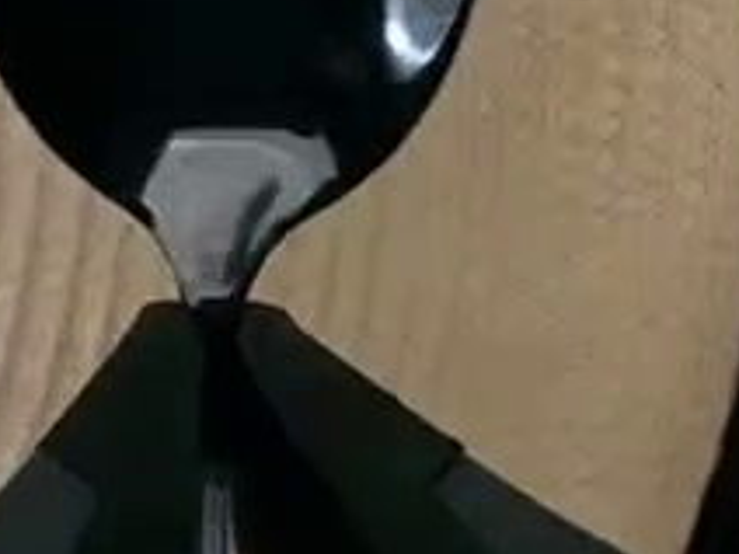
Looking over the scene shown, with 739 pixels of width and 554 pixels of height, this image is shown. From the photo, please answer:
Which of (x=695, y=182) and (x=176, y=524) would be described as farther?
(x=695, y=182)

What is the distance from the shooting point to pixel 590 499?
0.153m

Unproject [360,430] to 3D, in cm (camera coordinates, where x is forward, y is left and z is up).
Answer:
(8.2, 0.1, -1.1)

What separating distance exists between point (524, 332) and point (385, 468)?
72 mm

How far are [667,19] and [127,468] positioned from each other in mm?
93

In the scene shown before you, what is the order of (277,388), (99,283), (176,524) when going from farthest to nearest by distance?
(99,283) > (277,388) > (176,524)

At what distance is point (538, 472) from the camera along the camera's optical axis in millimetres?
151

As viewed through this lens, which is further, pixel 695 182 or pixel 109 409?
pixel 695 182

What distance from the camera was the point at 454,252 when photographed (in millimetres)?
142

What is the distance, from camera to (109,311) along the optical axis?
0.138 m

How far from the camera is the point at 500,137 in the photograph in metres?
0.140

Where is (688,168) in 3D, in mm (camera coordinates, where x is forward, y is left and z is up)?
(144, -36, 13)

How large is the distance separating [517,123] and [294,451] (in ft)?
0.235

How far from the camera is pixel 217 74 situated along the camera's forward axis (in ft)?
0.327

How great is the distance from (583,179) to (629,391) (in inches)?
1.06

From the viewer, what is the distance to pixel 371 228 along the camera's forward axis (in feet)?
0.459

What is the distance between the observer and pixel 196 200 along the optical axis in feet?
0.334

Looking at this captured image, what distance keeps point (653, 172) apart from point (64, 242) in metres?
0.070

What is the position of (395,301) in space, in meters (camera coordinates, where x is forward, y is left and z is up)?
(0.143, -0.002, -0.003)

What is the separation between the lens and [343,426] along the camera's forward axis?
0.083 m

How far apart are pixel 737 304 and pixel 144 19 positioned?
8.4 centimetres

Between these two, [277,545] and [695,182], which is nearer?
[277,545]

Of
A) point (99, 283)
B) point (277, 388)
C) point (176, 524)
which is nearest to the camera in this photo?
point (176, 524)
